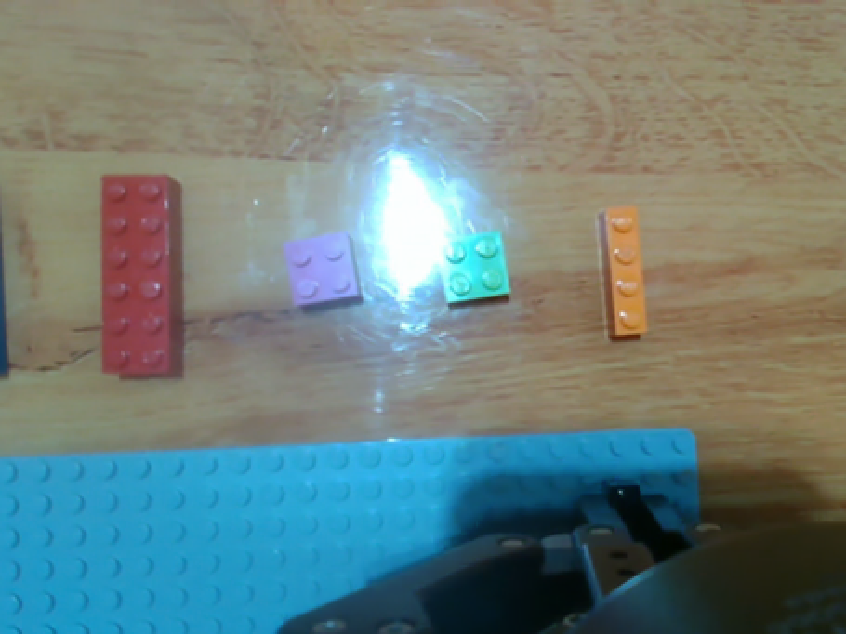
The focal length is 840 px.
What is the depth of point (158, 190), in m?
0.204
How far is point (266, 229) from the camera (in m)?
0.215
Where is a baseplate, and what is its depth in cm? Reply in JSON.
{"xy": [131, 558], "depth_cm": 20.8}
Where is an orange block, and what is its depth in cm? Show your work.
Pixel: (618, 216)
Edges: (617, 207), (628, 334)
Apparent size = sqrt((628 - 617)^2 + (334 - 207)^2) = 127 px
Physical size: about 3.3 cm
Depth = focal length * physical size / apparent size = 840 * 3.3 / 127 = 21.8 cm
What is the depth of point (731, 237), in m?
0.221
